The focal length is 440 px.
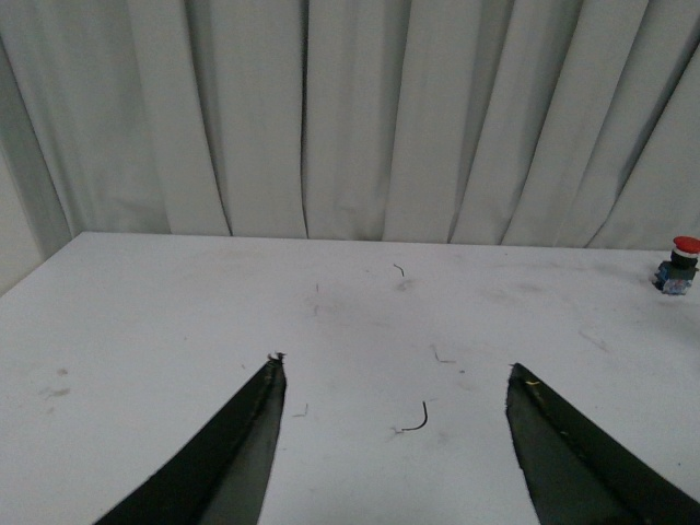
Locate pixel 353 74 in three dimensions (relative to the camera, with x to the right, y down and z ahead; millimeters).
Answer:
(4, -243, 545)

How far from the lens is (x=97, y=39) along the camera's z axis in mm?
532

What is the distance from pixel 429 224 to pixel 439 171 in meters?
0.094

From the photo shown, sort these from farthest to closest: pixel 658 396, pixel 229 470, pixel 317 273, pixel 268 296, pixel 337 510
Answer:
pixel 317 273 > pixel 268 296 > pixel 658 396 > pixel 337 510 > pixel 229 470

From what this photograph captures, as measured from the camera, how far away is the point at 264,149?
1.969ft

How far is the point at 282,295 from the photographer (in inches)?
22.44

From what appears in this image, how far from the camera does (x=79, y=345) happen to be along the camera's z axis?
47.9 centimetres

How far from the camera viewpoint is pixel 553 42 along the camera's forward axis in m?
0.528

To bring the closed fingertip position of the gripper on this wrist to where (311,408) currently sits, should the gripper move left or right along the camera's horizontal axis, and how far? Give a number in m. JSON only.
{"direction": "left", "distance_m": 0.046}

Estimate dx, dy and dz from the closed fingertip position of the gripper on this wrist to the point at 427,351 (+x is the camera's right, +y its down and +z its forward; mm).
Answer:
(76, 71, 386)

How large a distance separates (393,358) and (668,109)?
482 mm

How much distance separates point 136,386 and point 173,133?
13.39 inches

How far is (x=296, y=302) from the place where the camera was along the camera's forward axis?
560 millimetres

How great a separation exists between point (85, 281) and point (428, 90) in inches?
20.39

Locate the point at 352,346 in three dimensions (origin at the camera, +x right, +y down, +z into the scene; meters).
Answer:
(0.002, 0.087, 0.491)

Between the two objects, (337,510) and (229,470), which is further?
(337,510)

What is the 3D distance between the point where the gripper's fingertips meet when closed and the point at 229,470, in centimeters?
4.5

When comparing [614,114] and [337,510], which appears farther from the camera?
[614,114]

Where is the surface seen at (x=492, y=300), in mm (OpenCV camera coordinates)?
(188, 42, 576)

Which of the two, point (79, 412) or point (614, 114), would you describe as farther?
point (614, 114)

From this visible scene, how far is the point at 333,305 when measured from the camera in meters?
0.555

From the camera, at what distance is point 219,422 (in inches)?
3.02

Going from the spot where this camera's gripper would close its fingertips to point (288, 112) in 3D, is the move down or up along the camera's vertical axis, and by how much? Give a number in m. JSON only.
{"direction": "up", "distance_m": 0.226}

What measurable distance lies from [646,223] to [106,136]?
2.670ft

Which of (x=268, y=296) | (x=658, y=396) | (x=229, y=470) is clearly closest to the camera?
(x=229, y=470)

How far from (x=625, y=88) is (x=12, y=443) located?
763mm

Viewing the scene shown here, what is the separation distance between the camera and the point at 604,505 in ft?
0.218
